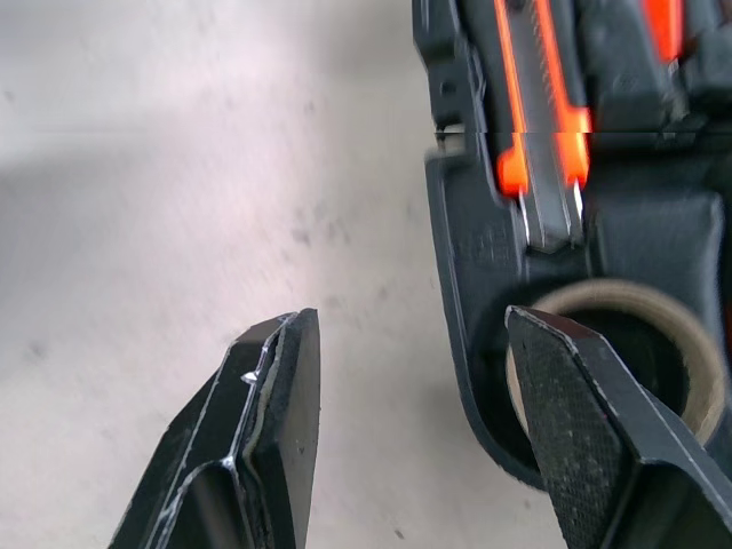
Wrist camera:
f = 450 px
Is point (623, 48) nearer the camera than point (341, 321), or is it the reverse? point (623, 48)
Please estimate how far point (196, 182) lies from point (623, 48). 16.4 cm
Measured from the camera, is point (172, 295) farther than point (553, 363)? yes
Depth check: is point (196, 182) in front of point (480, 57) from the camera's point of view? no
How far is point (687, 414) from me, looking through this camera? 11.0 cm
